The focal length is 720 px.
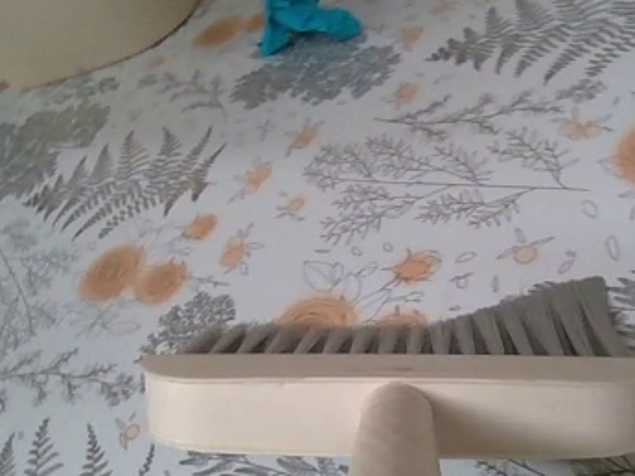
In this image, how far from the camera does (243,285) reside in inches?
14.00

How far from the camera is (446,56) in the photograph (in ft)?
1.374

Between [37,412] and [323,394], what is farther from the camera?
[37,412]

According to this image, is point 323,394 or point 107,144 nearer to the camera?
point 323,394

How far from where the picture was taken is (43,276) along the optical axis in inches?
17.20

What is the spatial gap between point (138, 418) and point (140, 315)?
66 millimetres

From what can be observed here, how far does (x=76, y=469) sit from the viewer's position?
0.318m

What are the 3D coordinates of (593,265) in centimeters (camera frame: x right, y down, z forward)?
(10.9, 1.1, 27.7)

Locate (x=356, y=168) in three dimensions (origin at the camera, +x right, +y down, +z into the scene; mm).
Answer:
(21, -36, 383)

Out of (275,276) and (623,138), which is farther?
(275,276)

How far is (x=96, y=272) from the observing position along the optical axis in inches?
16.38

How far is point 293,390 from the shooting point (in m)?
0.195

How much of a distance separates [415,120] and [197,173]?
0.137 metres

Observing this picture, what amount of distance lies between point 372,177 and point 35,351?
0.662ft

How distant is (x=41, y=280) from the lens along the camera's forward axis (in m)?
0.434

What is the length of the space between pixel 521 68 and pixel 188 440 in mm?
273

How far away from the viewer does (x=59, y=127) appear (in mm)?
569
